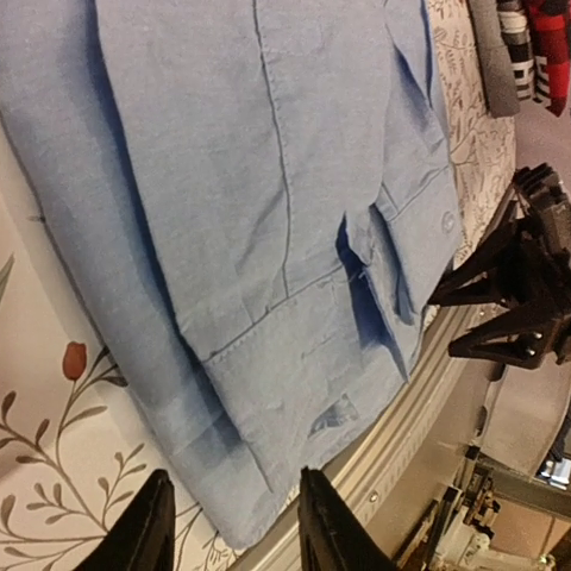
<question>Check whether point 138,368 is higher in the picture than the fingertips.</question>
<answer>yes</answer>
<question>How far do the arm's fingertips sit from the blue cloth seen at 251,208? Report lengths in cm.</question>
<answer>7.6 centimeters</answer>
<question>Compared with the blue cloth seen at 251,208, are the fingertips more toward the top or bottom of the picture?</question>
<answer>bottom</answer>
